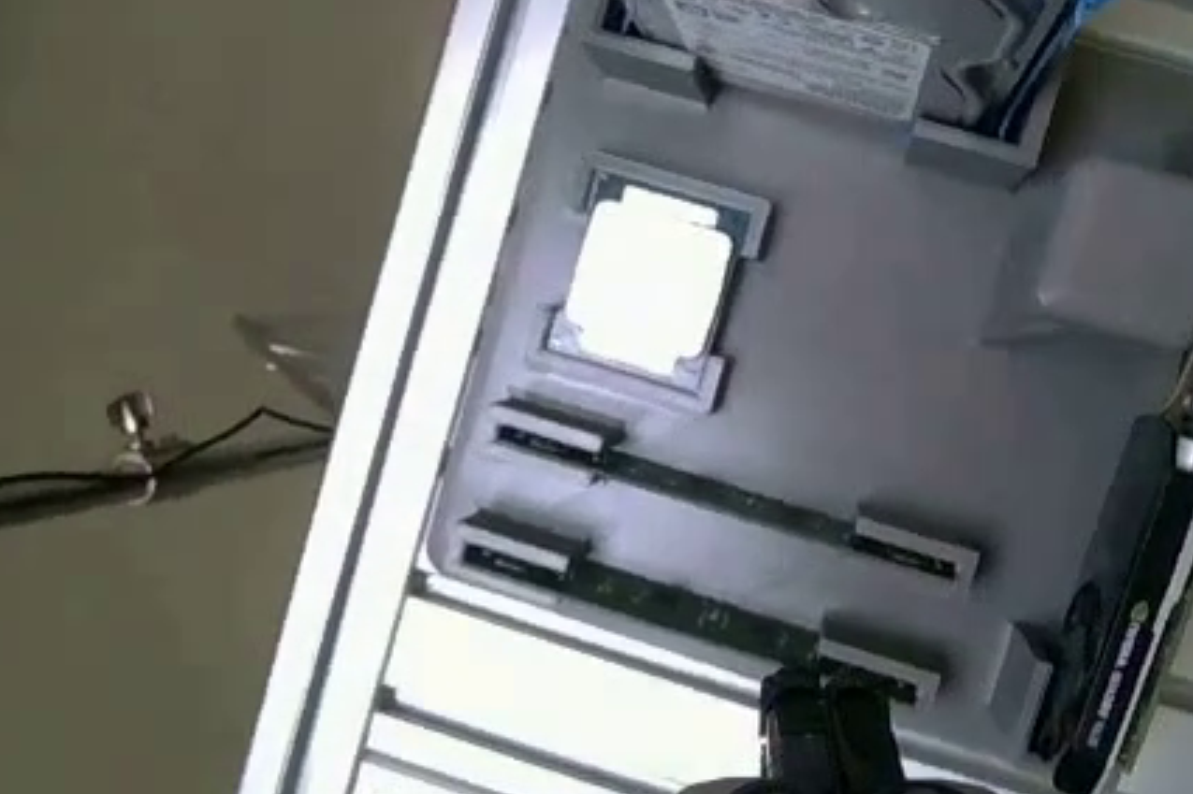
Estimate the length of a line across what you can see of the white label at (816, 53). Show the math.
Actual span ≈ 6.2 cm
Edges: (673, 18), (920, 80)
Span in pixels = √((920 − 673)² + (80 − 18)²) = 255 px
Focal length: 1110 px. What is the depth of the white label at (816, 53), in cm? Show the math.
Depth = focal length × actual span / span in pixels = 1110 × 6.2 / 255 = 27.0 cm
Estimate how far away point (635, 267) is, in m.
0.318
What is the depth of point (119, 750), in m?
1.286
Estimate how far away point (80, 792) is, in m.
1.293
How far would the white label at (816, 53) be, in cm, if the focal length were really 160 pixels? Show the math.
Depth = focal length × actual span / span in pixels = 160 × 6.2 / 255 = 3.9 cm
